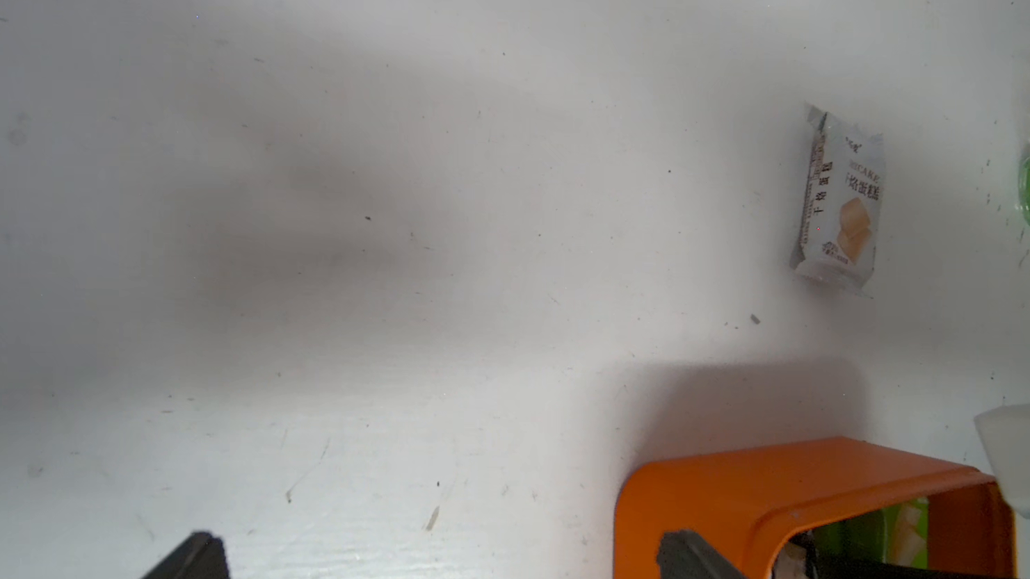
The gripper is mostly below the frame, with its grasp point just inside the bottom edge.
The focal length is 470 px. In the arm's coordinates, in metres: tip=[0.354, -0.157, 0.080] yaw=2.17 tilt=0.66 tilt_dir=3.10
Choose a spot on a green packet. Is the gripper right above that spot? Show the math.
Green packet: pixel (886, 535)
Spot straight below the gripper: (361, 456)
Offset right in the picture ~ 0.243 m
Offset up in the picture ~ -0.054 m
Picture right, in the arm's axes = (cos(yaw), sin(yaw)) = (cos(2.17), sin(2.17)) = (-0.564, 0.826)
Picture up, in the arm's axes = (-sin(yaw), cos(yaw)) = (-0.826, -0.564)
Move = offset right * picture right + offset up * picture up = 0.243 * (-0.564, 0.826) + (-0.054) * (-0.826, -0.564) = (-0.092, 0.231) m
Target = tip + move = (0.354, -0.157) + (-0.092, 0.231) = (0.262, 0.074) m
Length of the move = sqrt((-0.092)**2 + 0.231**2) = 0.249 m
Lined up (within 0.02 m)? 0.249 >= 0.02, so no
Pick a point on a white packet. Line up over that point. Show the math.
White packet: pixel (844, 185)
Spot straight below the gripper: (361, 456)
Offset right in the picture ~ 0.252 m
Offset up in the picture ~ 0.106 m
Picture right, in the arm's axes = (cos(yaw), sin(yaw)) = (cos(2.17), sin(2.17)) = (-0.564, 0.826)
Picture up, in the arm's axes = (-sin(yaw), cos(yaw)) = (-0.826, -0.564)
Move = offset right * picture right + offset up * picture up = 0.252 * (-0.564, 0.826) + 0.106 * (-0.826, -0.564) = (-0.230, 0.148) m
Target = tip + move = (0.354, -0.157) + (-0.230, 0.148) = (0.124, -0.009) m
Length of the move = sqrt((-0.230)**2 + 0.148**2) = 0.274 m
Lined up before moving (within 0.02 m)? 0.274 >= 0.02, so no
